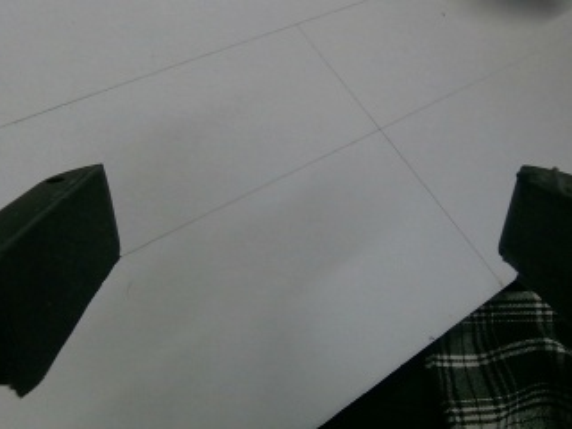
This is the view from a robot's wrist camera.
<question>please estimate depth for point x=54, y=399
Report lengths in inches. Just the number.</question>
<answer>5.9</answer>
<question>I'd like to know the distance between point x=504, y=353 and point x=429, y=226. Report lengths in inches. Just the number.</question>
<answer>3.8</answer>
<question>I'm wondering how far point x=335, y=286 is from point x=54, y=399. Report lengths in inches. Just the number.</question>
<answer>4.9</answer>
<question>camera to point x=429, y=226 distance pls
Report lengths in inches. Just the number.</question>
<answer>8.1</answer>
